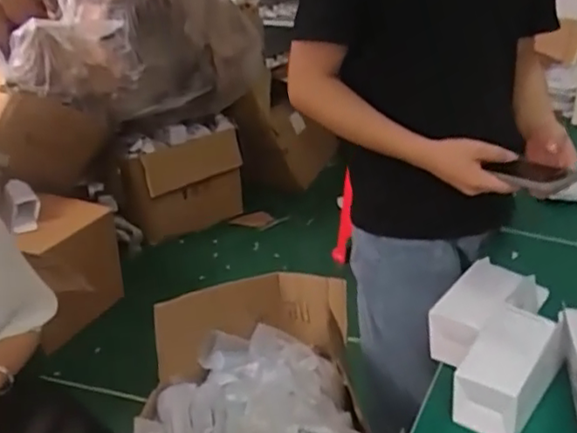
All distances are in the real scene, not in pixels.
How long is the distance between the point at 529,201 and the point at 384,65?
426mm

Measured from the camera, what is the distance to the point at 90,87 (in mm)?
1984

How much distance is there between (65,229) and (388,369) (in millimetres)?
1317

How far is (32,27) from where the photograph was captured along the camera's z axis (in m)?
1.817

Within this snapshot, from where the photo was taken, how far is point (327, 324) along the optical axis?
137.2 centimetres

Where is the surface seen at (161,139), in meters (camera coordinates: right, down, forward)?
(-0.529, -0.322, 2.572)

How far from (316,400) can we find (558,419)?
0.564 metres

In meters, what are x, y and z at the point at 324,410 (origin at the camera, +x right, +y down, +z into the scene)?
(0.069, 0.372, 1.223)

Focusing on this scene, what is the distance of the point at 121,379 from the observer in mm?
1929

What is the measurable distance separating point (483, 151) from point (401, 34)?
311 mm

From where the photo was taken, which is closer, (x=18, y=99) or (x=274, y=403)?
(x=274, y=403)

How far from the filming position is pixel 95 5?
196.8 centimetres

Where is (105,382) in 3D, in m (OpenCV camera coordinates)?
(-0.559, 0.505, 1.930)

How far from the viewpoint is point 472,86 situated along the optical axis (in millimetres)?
1192

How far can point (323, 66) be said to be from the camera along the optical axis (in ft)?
3.447

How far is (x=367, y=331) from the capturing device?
1188 millimetres

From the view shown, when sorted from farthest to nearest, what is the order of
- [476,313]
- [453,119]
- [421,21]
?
[453,119] → [421,21] → [476,313]

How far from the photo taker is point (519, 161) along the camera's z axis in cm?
97.9

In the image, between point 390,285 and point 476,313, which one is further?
point 390,285

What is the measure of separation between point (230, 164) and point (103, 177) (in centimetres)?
55.3

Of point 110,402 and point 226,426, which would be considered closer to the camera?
point 226,426

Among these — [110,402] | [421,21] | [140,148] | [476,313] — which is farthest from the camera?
[140,148]

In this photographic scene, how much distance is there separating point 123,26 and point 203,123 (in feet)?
2.540
